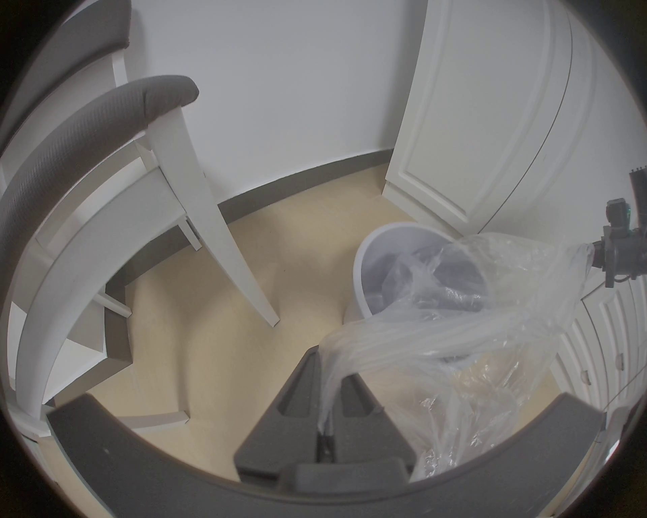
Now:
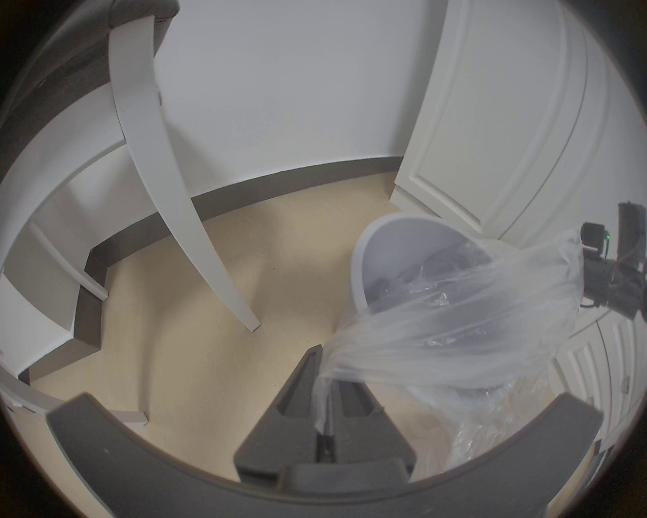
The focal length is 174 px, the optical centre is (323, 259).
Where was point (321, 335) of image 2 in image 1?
[332, 325]
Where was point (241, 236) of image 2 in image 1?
[250, 243]
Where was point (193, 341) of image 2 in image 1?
[222, 341]
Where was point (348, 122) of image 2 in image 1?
[337, 124]
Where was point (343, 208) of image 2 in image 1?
[340, 207]
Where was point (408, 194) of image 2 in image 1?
[399, 188]
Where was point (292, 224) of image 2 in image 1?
[295, 227]
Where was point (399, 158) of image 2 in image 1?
[389, 151]
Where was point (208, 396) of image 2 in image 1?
[242, 386]
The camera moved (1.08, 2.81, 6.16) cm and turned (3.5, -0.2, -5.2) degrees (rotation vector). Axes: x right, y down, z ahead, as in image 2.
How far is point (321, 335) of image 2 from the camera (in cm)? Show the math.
Match in image 1: (332, 325)
Lens distortion: small
With the camera's turn undone = (332, 325) rotated by (-3.5, 0.2, 5.2) degrees = (326, 338)
Parallax in x = 326 - 321 = 5 px, too small to triangulate
Depth ≈ 34.0 cm
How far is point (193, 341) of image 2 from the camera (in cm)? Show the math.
Match in image 1: (222, 341)
Lens distortion: too large to triangulate
Depth ≈ 29.1 cm
